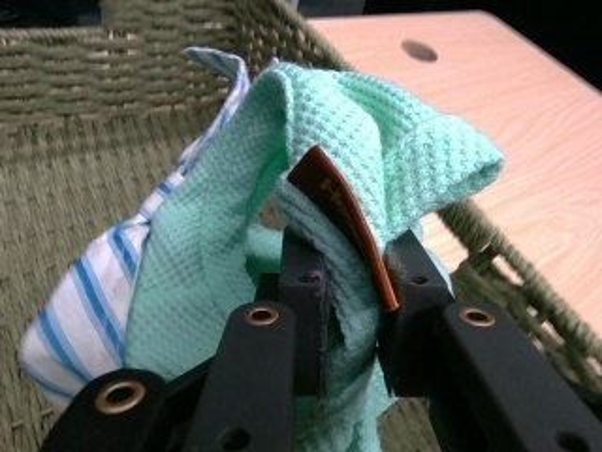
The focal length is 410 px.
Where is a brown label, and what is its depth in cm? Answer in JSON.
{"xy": [315, 176], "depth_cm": 8.7}
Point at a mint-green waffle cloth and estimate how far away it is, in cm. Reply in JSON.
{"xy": [414, 161], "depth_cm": 9.5}
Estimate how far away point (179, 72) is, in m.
0.30
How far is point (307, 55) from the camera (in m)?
0.23
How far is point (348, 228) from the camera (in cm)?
8.7
